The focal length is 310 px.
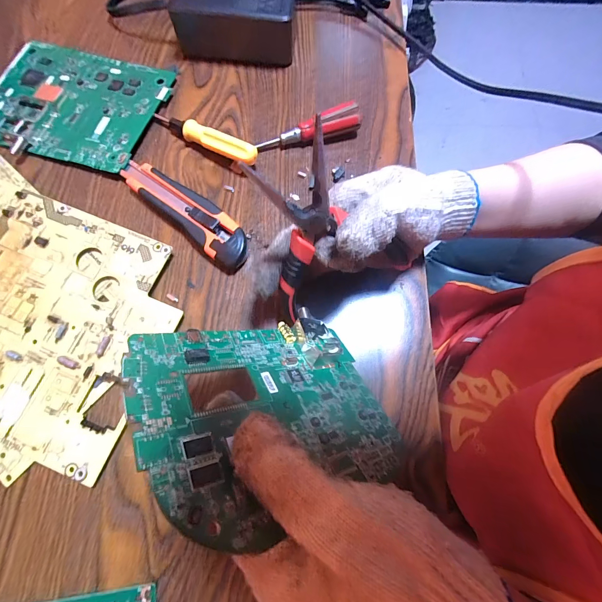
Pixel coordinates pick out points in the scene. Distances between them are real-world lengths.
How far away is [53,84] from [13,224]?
177mm

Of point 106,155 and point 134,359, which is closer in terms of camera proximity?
point 134,359

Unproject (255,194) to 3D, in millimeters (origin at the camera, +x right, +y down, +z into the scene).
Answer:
(-46, -107, 318)

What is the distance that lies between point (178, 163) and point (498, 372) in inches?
13.66

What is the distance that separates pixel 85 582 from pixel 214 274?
9.51 inches

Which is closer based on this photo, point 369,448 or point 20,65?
point 369,448

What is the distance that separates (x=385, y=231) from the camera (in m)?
0.19

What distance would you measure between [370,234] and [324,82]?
0.27 m

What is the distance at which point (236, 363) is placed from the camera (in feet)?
0.64

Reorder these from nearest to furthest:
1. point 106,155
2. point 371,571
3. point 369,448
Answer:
point 371,571
point 369,448
point 106,155

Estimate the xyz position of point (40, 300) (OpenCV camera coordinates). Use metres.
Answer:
(-0.222, -0.001, 0.268)

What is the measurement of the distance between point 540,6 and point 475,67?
1.104 feet

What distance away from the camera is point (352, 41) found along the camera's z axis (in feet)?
1.25

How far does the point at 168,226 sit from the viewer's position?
0.993 ft

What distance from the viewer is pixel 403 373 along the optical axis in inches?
10.57

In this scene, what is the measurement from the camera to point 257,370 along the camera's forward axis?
0.650 feet

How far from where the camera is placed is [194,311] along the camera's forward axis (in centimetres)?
28.0

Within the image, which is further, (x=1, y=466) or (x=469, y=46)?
(x=469, y=46)

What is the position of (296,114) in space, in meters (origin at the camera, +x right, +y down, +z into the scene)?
(-0.005, -0.204, 0.345)

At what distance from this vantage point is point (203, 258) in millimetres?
295

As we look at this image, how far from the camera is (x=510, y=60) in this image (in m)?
1.40

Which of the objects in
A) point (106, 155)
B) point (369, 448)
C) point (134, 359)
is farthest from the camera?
point (106, 155)

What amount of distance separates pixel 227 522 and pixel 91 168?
34.3 centimetres
